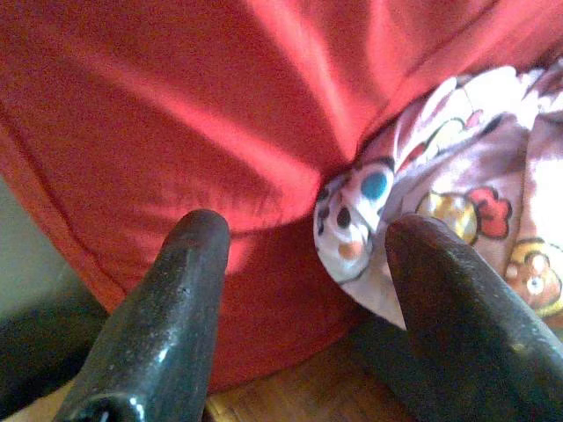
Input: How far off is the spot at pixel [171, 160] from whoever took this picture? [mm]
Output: 194
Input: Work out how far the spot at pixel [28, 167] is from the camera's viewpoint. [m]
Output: 0.184
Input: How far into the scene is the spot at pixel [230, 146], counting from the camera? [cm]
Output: 20.4
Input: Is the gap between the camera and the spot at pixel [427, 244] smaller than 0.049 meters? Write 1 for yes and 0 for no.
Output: 0
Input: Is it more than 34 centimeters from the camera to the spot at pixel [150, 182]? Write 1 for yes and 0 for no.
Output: 0
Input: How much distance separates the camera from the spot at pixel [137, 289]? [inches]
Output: 2.6
